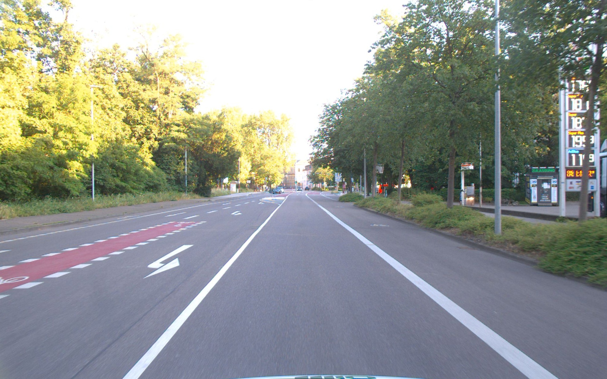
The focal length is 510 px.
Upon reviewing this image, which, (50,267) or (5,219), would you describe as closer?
(50,267)

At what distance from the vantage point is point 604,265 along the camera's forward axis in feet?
28.9

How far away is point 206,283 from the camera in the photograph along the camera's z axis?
7.99 metres

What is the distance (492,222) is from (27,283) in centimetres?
1267

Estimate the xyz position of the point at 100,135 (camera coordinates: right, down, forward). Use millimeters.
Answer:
(-16940, -3909, 41537)

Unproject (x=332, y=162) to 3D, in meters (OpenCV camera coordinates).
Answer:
(2.69, -2.54, 57.73)

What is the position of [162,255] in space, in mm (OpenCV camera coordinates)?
(-3248, 1473, 11345)

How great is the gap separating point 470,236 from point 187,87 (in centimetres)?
5378

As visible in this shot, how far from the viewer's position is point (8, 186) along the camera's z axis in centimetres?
2797

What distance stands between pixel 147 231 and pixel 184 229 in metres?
1.39

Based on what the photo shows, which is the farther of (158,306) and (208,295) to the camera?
(208,295)

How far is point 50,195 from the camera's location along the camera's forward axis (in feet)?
114

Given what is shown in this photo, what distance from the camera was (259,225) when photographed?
64.8ft

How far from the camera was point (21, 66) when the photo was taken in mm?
32542

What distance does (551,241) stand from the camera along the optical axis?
431 inches

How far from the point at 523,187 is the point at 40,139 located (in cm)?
4670

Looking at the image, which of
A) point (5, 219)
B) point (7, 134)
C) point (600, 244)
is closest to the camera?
point (600, 244)

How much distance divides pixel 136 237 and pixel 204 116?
1902 inches

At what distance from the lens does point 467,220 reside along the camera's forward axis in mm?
16675

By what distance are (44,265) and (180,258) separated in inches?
106

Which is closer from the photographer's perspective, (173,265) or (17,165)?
(173,265)

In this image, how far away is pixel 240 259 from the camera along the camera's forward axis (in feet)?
34.4

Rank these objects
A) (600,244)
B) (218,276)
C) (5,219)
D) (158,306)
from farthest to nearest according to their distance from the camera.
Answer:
(5,219) > (600,244) > (218,276) > (158,306)
